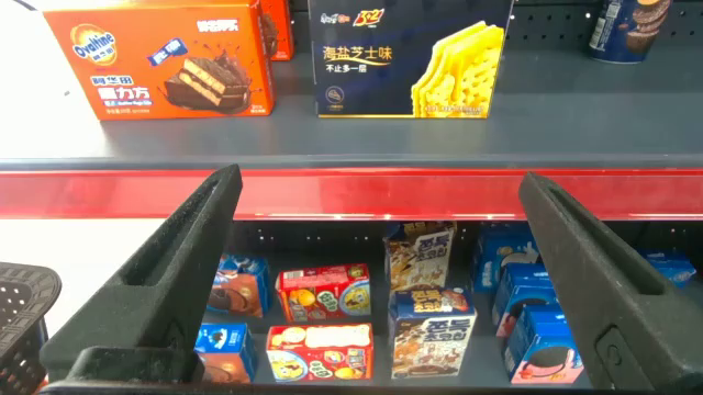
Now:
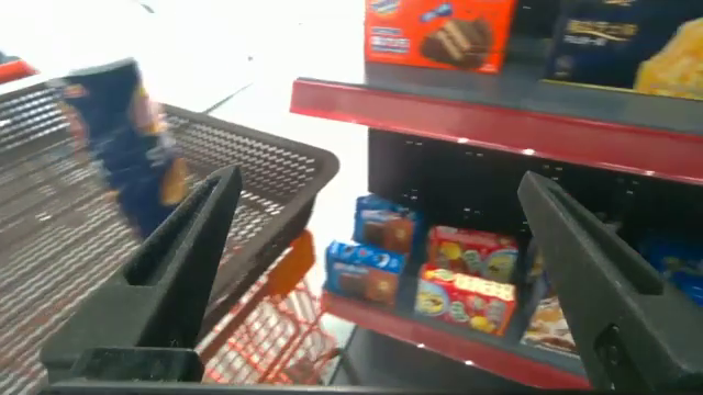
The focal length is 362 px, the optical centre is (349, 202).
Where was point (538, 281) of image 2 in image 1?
[389, 317]
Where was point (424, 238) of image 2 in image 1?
[272, 291]
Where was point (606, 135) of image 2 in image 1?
[385, 179]
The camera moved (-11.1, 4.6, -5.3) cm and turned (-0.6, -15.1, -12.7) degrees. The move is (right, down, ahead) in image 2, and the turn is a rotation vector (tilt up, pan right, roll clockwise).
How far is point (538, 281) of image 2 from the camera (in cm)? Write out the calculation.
Match in image 1: (389, 317)
Lens distortion: small
Corrected for the turn = (389, 317) rotated by (0.6, 15.1, 12.7) degrees = (461, 336)
Parallax in x = 461 − 538 = -77 px
Pixels from centre = 461 − 349 = 112 px
Depth = (focal length × move right − pixels from centre × move ahead) ÷ parallax = (362 × (-11.1) − 112 × (-5.3)) ÷ (-77) = (-4018.2 − (-593.6)) ÷ (-77) = -3424.6 ÷ (-77) = 44.5 cm
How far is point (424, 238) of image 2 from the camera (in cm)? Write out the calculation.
Match in image 1: (272, 291)
Lens distortion: small
Corrected for the turn = (272, 291) rotated by (0.6, 15.1, 12.7) degrees = (351, 277)
Parallax in x = 351 − 424 = -73 px
Pixels from centre = 351 − 349 = 2 px
Depth = (focal length × move right − pixels from centre × move ahead) ÷ parallax = (362 × (-11.1) − 2 × (-5.3)) ÷ (-73) = (-4018.2 − (-10.6)) ÷ (-73) = -4007.6 ÷ (-73) = 54.9 cm
